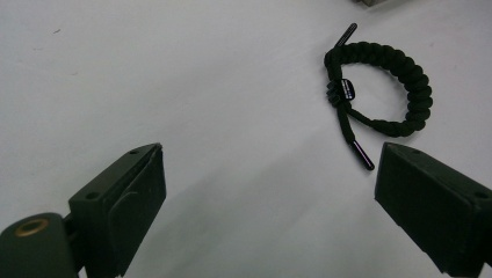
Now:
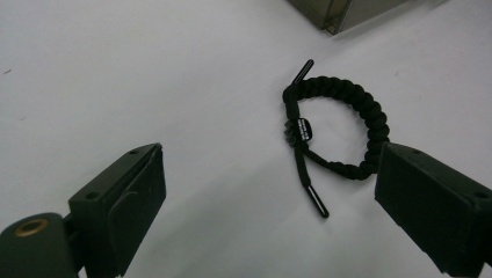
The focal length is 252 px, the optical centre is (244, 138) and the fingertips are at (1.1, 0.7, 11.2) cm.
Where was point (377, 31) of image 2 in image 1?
[411, 4]
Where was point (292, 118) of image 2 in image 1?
[336, 79]
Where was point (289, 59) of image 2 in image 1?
[327, 28]
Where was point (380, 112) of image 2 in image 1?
[421, 75]
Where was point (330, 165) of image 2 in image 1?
[373, 122]
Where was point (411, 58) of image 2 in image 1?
[446, 30]
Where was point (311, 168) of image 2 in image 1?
[355, 125]
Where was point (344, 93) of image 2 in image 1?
[383, 58]
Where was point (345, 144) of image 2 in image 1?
[385, 105]
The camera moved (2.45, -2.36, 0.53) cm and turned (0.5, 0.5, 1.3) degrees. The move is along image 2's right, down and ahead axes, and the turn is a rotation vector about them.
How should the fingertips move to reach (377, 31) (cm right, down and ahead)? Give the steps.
Same point in image 1: (411, 4)
Lens distortion: small
Corrected for the turn = (411, 4) rotated by (-0.5, -0.5, -1.3) degrees = (404, 4)
Parallax in x = 404 - 377 = 27 px
Pixels from centre = 404 - 244 = 160 px
Depth = (focal length · move right - pixels from centre · move ahead) / parallax = (252 · 2.45 - 160 · 0.53) / 27 = (617.4 - 84.8) / 27 = 532.6 / 27 = 19.7 cm
Right of the camera = (x - centre x) · depth / focal length = (377 - 244) · 19.7 / 252 = 10.4 cm
Down from the camera = (y - centre y) · depth / focal length = (31 - 138) · 19.7 / 252 = -8.4 cm
From the fingertips = (right, down, depth) - fingertips = (10.4, -8.4, 19.7) - (1.1, 0.7, 11.2) = (9.3, -9.1, 8.5) cm
If I closed now, would that point be between the fingertips? no
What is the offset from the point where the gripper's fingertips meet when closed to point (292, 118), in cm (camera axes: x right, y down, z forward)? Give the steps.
Same point in image 1: (336, 79)
Lens distortion: small
Corrected for the turn = (336, 79) rotated by (-0.5, -0.5, -1.3) degrees = (332, 79)
Parallax in x = 332 - 292 = 40 px
Pixels from centre = 332 - 244 = 88 px
Depth = (focal length · move right - pixels from centre · move ahead) / parallax = (252 · 2.45 - 88 · 0.53) / 40 = (617.4 - 46.64) / 40 = 570.76 / 40 = 14.3 cm
Right of the camera = (x - centre x) · depth / focal length = (292 - 244) · 14.3 / 252 = 2.7 cm
Down from the camera = (y - centre y) · depth / focal length = (118 - 138) · 14.3 / 252 = -1.1 cm
From the fingertips = (right, down, depth) - fingertips = (2.7, -1.1, 14.3) - (1.1, 0.7, 11.2) = (1.6, -1.8, 3.1) cm
If I closed now, would that point be between the fingertips? no
